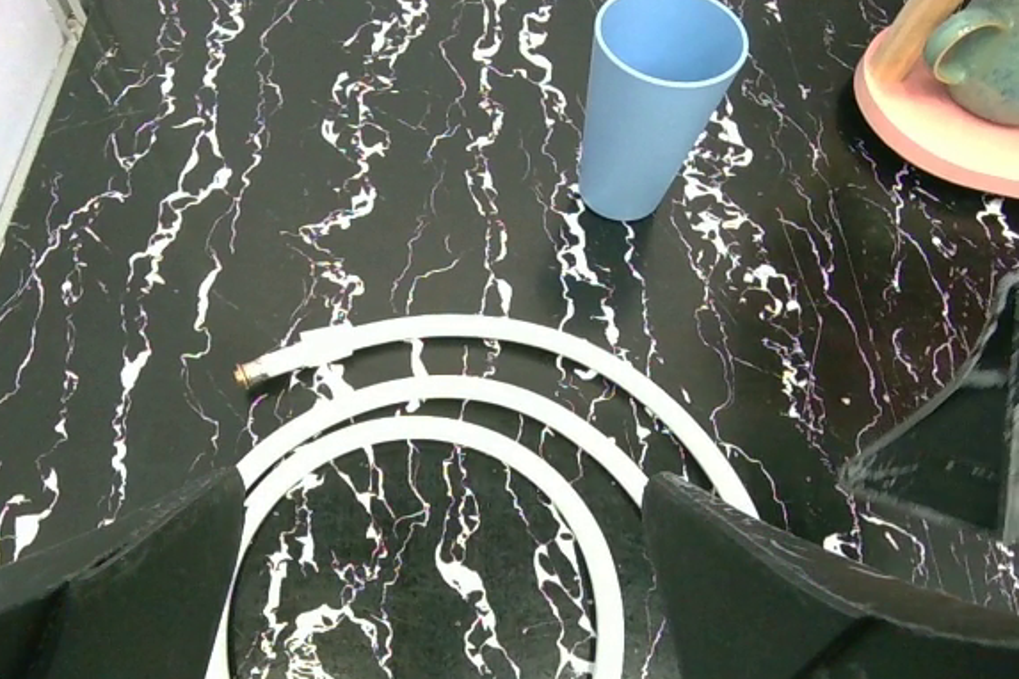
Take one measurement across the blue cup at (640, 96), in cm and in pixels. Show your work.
Physical size ≈ 7.7 cm
Edge pixels: (588, 65), (699, 132)
Apparent size = √((699 - 588)² + (132 - 65)²) = 130 px
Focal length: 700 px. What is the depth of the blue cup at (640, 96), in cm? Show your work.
Distance from the camera = focal length · physical size / apparent size = 700 · 7.7 / 130 = 41.5 cm
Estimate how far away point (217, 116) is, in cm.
53.0
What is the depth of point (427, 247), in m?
0.479
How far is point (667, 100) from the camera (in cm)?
38.2
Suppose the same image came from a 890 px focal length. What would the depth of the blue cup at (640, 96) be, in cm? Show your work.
Distance from the camera = focal length · physical size / apparent size = 890 · 7.7 / 130 = 52.7 cm
